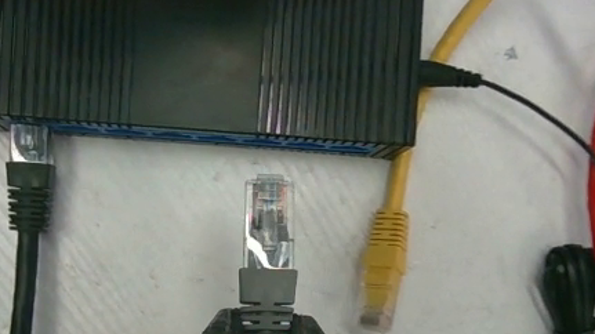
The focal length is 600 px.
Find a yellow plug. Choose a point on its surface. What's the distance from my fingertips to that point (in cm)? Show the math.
Where the fingertips would meet: pixel (264, 326), depth ≈ 14.9 cm
Yellow plug: pixel (385, 254), depth ≈ 20.2 cm
Forward = object depth − fingertip depth = 20.2 − 14.9 = 5.3 cm
Right of the fingertips ≈ 4.0 cm
Down from the fingertips ≈ -1.8 cm
Total distance = √(forward² + right² + down²) = √(5.3² + 4.0² + (-1.8)²) = 6.9 cm
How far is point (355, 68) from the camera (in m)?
0.186
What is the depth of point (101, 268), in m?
0.204
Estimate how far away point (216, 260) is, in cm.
20.9
